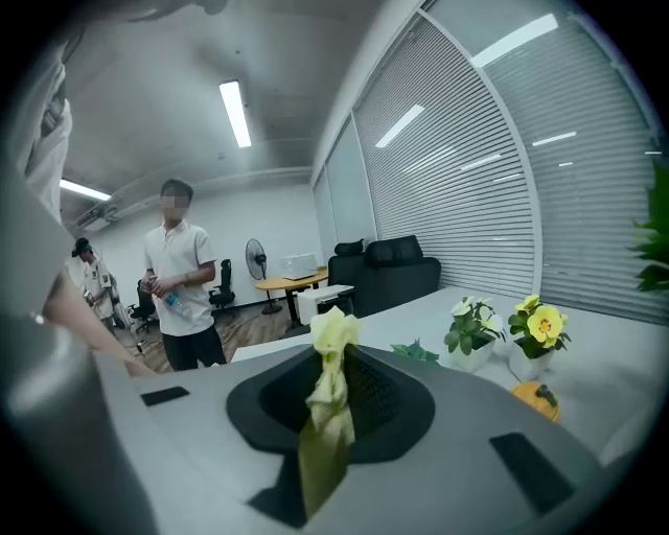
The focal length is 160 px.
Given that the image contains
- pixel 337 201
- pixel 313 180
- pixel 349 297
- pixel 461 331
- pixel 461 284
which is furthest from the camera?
pixel 313 180

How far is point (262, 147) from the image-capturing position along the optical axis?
2343 millimetres

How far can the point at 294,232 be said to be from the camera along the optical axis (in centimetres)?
332.2

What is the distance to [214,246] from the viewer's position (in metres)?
2.889

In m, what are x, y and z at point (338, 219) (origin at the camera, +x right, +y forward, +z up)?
(0.078, 2.207, 0.679)

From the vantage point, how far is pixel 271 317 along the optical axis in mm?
2536

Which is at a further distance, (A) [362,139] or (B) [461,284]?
(A) [362,139]

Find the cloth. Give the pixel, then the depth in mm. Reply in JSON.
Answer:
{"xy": [328, 409], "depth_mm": 84}

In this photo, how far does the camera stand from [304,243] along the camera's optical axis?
3379mm

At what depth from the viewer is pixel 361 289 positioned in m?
0.991

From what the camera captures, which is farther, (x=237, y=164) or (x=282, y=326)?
(x=237, y=164)

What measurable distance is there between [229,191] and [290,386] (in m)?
4.013

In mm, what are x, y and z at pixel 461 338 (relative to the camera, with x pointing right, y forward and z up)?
(232, 223, -128)

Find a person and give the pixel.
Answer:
[184,281]

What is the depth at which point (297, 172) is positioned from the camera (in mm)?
3049

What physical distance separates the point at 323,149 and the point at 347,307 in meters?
2.437

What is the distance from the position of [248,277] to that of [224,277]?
50.2 centimetres

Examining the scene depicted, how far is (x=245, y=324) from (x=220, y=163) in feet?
10.058

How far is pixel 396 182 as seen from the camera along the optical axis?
980 mm
